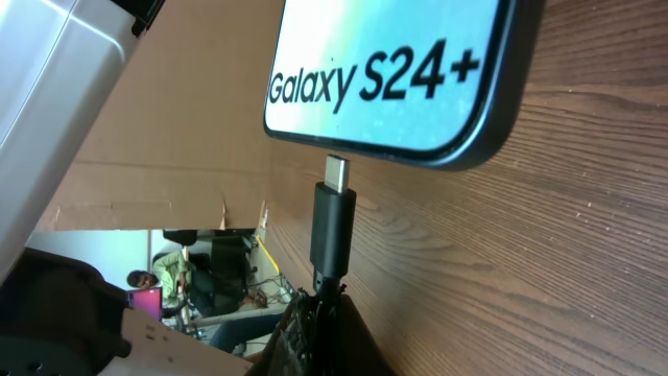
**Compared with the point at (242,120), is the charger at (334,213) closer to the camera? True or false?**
True

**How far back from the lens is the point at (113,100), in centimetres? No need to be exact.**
Its depth is about 69 cm.

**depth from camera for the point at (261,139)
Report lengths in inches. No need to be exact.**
34 in from the camera.

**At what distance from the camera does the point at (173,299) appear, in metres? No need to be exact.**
Estimated at 2.87 m.

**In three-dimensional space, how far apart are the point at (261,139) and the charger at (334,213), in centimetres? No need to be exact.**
About 80 cm, straight-line.

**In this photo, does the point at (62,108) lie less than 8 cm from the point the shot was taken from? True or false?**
False

